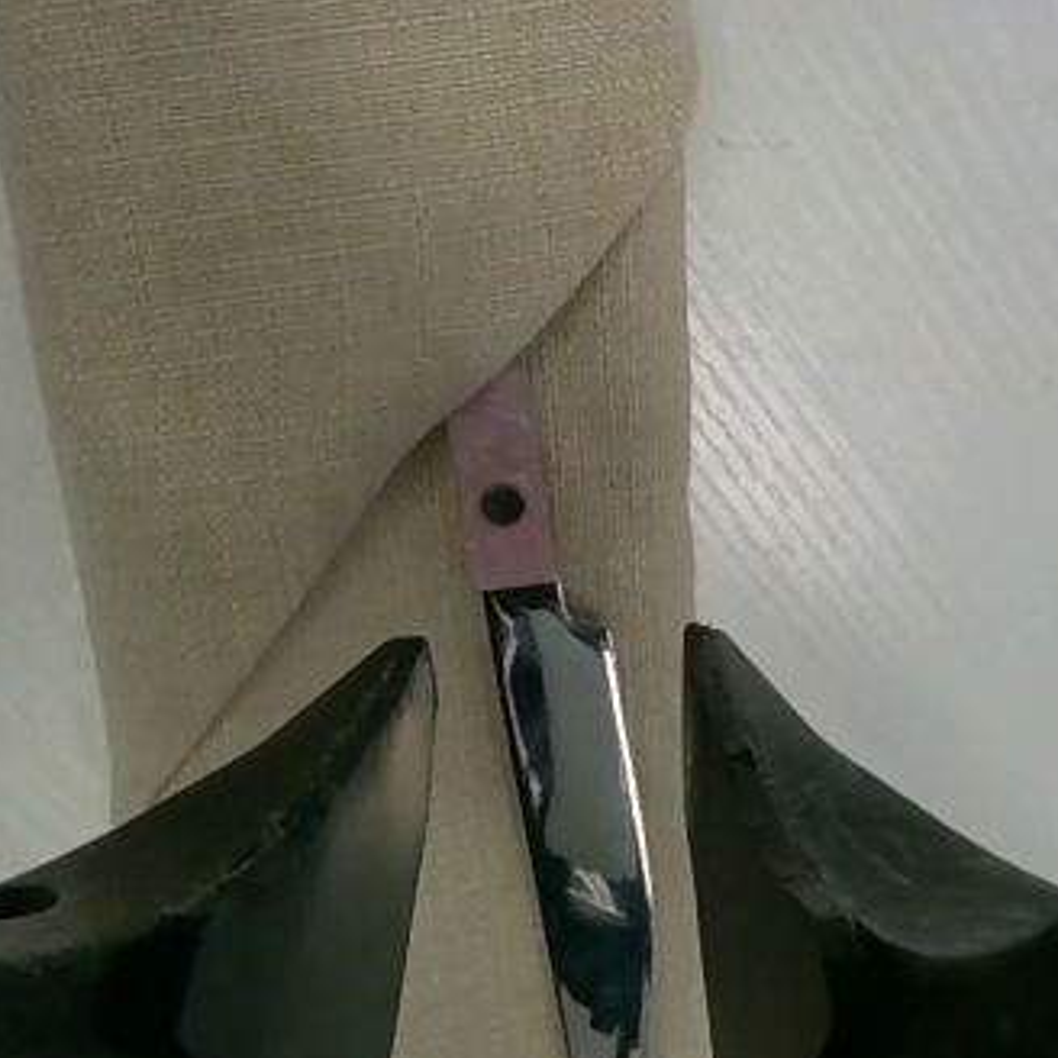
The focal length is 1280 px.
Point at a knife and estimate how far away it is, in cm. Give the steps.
Position in the image: (569, 843)
Endpoints: (521, 807), (638, 785)
Size in pixels = √((638 − 521)² + (807 − 785)²) = 119 px
Actual size ≈ 1.8 cm
Depth = focal length × actual size ÷ size in pixels = 1280 × 1.8 ÷ 119 = 19.4 cm
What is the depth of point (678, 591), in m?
0.197
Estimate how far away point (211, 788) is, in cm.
9.6
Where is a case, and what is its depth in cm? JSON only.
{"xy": [337, 198], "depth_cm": 15.8}
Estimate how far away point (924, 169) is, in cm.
19.8
